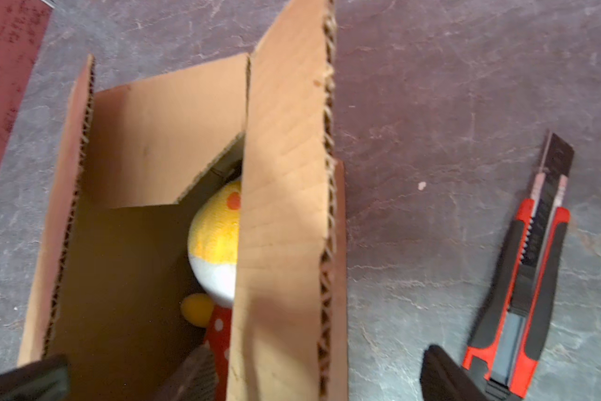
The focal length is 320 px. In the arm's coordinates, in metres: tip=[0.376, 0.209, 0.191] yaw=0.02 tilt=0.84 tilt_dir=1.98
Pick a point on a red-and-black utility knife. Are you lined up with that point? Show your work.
Red-and-black utility knife: pixel (506, 343)
Spot straight below the gripper: (308, 367)
Error right in the picture ≈ 0.073 m
Error up in the picture ≈ -0.014 m (as if seen from straight overhead; perspective puts the point's pixel above the landing spot)
Picture right, in the arm's axes = (cos(yaw), sin(yaw)) = (cos(0.02), sin(0.02)) = (1.000, 0.020)
Picture up, in the arm's axes = (-sin(yaw), cos(yaw)) = (-0.020, 1.000)
Move = error right * picture right + error up * picture up = 0.073 * (1.000, 0.020) + (-0.014) * (-0.020, 1.000) = (0.073, -0.013) m
Goal = tip + move = (0.376, 0.209) + (0.073, -0.013) = (0.449, 0.196) m
Distance to move = sqrt(0.073^2 + (-0.013)^2) = 0.074 m
Lined up (within 0.02 m)? 0.074 >= 0.02, so no
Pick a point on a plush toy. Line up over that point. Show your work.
Plush toy: pixel (213, 234)
Spot straight below the gripper: (308, 367)
Error right in the picture ≈ -0.107 m
Error up in the picture ≈ 0.054 m
Picture right, in the arm's axes = (cos(yaw), sin(yaw)) = (cos(0.02), sin(0.02)) = (1.000, 0.020)
Picture up, in the arm's axes = (-sin(yaw), cos(yaw)) = (-0.020, 1.000)
Move = error right * picture right + error up * picture up = -0.107 * (1.000, 0.020) + 0.054 * (-0.020, 1.000) = (-0.108, 0.052) m
Goal = tip + move = (0.376, 0.209) + (-0.108, 0.052) = (0.268, 0.261) m
Distance to move = sqrt((-0.108)^2 + 0.052^2) = 0.120 m
Lined up to begin with (within 0.02 m)? 0.120 >= 0.02, so no
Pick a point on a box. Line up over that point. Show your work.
Box: pixel (157, 137)
Spot straight below the gripper: (308, 367)
Error right in the picture ≈ -0.087 m
Error up in the picture ≈ 0.090 m
Picture right, in the arm's axes = (cos(yaw), sin(yaw)) = (cos(0.02), sin(0.02)) = (1.000, 0.020)
Picture up, in the arm's axes = (-sin(yaw), cos(yaw)) = (-0.020, 1.000)
Move = error right * picture right + error up * picture up = -0.087 * (1.000, 0.020) + 0.090 * (-0.020, 1.000) = (-0.089, 0.088) m
Goal = tip + move = (0.376, 0.209) + (-0.089, 0.088) = (0.287, 0.297) m
Distance to move = sqrt((-0.089)^2 + 0.088^2) = 0.125 m
Lined up to begin with (within 0.02 m)? 0.125 >= 0.02, so no
